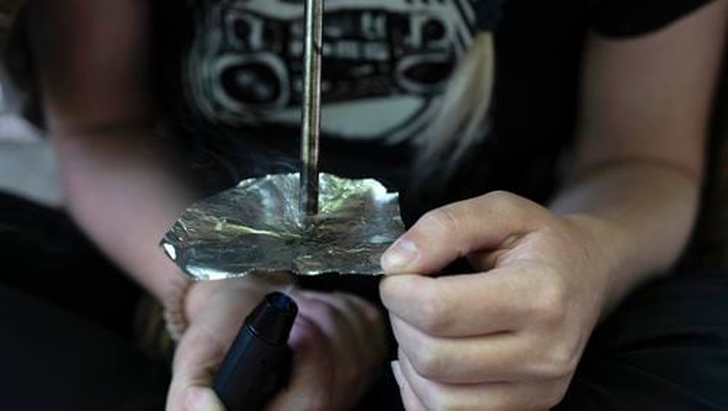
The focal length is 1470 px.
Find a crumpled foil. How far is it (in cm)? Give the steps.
Location: (284, 229)
Edge pixels: (162, 241), (401, 220)
Apparent size = sqrt((401 - 162)**2 + (241 - 220)**2) = 240 px
True size ~ 9.5 cm
Distance from the camera = focal length * true size / apparent size = 1470 * 9.5 / 240 = 58.2 cm
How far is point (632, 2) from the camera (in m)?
0.789
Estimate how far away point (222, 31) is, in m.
0.772
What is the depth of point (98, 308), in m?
0.797
